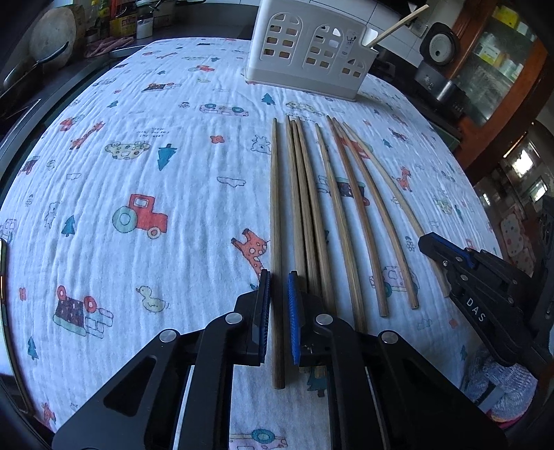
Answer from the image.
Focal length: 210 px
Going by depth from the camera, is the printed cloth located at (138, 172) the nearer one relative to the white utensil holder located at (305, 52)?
Yes
